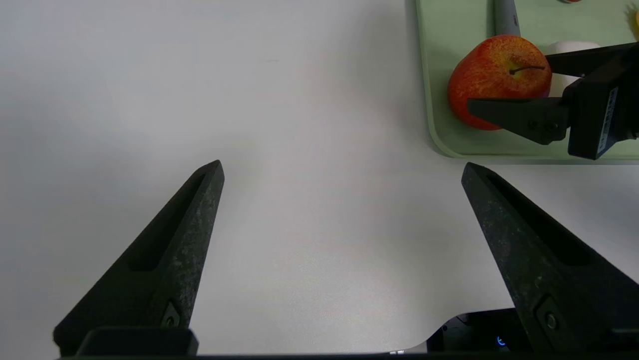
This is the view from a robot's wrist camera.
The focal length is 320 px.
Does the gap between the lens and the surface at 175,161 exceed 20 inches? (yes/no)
no
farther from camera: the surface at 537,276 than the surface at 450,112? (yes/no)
no
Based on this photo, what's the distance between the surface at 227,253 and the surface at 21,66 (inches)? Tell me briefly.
They're about 9 inches apart.
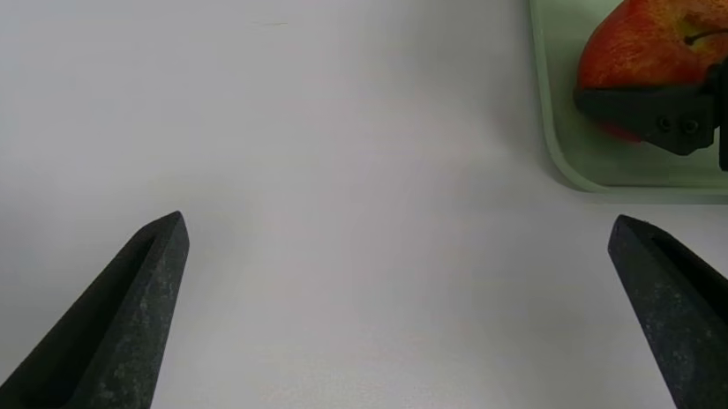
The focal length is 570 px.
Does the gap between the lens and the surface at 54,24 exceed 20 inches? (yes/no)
no
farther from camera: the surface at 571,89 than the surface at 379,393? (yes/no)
yes
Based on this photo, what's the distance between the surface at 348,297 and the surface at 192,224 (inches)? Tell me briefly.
They're about 3 inches apart.
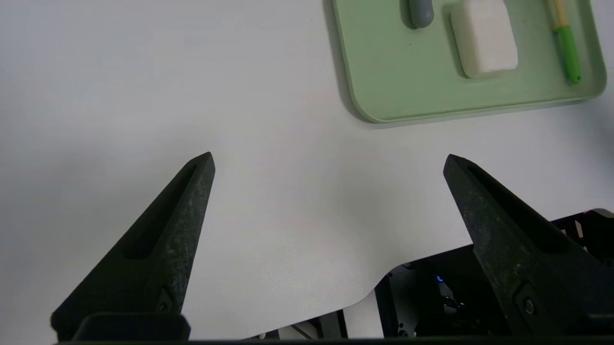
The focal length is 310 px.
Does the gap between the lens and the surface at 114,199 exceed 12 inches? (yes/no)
no
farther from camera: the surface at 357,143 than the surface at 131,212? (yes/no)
yes
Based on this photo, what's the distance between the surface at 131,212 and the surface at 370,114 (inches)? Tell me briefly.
They're about 9 inches apart.
